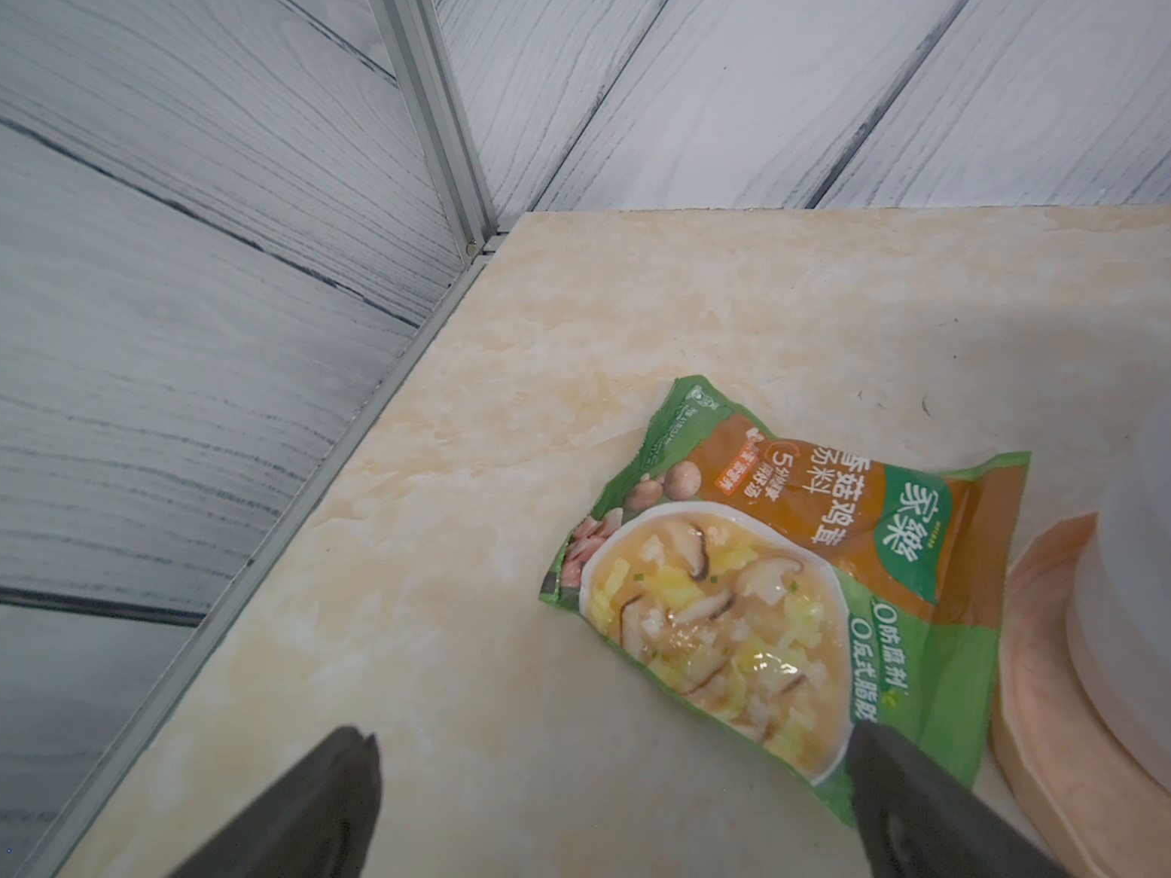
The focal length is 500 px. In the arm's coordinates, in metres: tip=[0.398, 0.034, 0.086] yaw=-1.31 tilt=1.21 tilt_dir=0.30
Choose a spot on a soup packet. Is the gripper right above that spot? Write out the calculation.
Soup packet: at (792, 574)
Spot straight below the gripper: (629, 819)
Offset right in the image ~ 0.062 m
Offset up in the image ~ 0.062 m
Image right, in the arm's axes = (cos(yaw), sin(yaw)) = (cos(-1.31), sin(-1.31)) = (0.258, -0.966)
Image up, in the arm's axes = (-sin(yaw), cos(yaw)) = (0.966, 0.258)
Move = offset right * image right + offset up * image up = 0.062 * (0.258, -0.966) + 0.062 * (0.966, 0.258) = (0.076, -0.044) m
Target = tip + move = (0.398, 0.034) + (0.076, -0.044) = (0.474, -0.010) m
Length of the move = sqrt(0.076**2 + (-0.044)**2) = 0.088 m
Lined up (within 0.02 m)? 0.088 >= 0.02, so no
